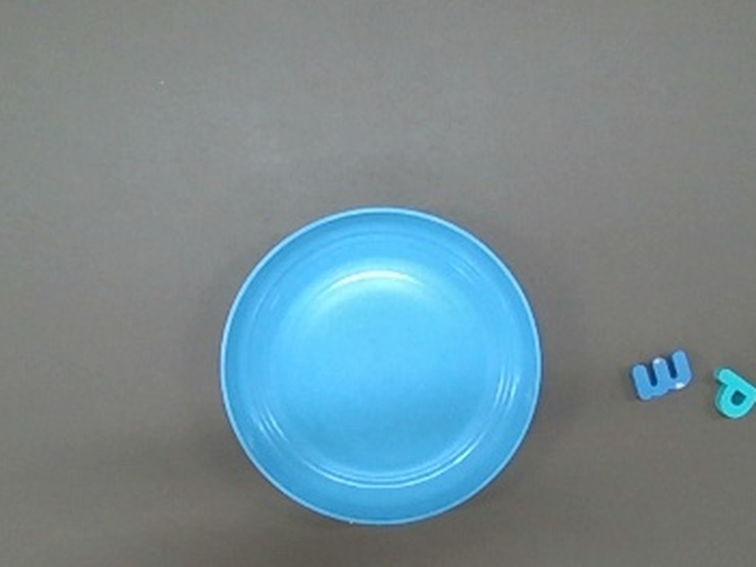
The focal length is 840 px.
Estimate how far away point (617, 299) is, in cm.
53.7
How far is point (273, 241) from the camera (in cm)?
52.8
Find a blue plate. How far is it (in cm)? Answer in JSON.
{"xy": [381, 351], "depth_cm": 53.1}
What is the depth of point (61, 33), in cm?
50.9
